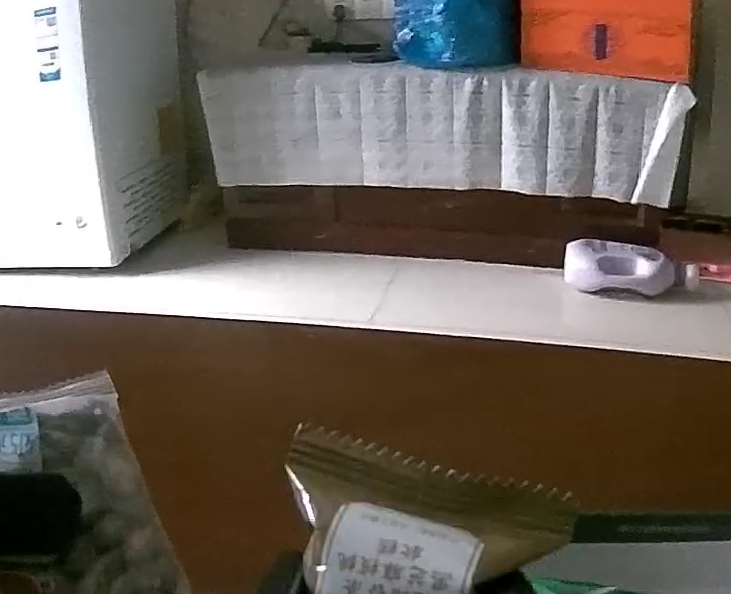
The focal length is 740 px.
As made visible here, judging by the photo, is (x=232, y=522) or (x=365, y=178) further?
(x=365, y=178)

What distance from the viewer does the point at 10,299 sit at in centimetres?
209.0

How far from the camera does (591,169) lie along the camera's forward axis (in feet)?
6.380

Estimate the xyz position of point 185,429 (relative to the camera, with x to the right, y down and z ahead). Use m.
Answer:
(-0.118, 0.085, 0.478)

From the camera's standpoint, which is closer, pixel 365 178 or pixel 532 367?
pixel 532 367

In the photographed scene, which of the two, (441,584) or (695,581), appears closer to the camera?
(441,584)

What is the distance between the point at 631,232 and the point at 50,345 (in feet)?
5.653

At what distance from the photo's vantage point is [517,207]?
80.79 inches

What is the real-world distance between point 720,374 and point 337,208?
175.2 cm

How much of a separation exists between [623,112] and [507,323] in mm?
645

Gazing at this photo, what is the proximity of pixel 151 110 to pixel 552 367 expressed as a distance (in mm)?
2122

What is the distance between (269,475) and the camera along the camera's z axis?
431 mm

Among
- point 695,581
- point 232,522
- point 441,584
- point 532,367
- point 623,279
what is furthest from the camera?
point 623,279

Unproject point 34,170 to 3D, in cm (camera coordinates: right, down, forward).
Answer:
(-101.1, -40.8, 214.3)

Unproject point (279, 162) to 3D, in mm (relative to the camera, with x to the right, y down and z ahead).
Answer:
(-252, -397, 2188)

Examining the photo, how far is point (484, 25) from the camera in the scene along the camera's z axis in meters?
1.901

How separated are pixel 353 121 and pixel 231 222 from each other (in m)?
0.518

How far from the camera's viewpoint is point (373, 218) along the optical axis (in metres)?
2.184

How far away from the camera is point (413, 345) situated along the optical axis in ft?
1.886

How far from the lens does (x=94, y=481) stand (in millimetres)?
193

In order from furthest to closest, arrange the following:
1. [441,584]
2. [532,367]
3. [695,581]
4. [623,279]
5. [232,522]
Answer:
1. [623,279]
2. [532,367]
3. [232,522]
4. [695,581]
5. [441,584]

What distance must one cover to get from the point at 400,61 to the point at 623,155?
67.0cm

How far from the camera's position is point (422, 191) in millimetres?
2108
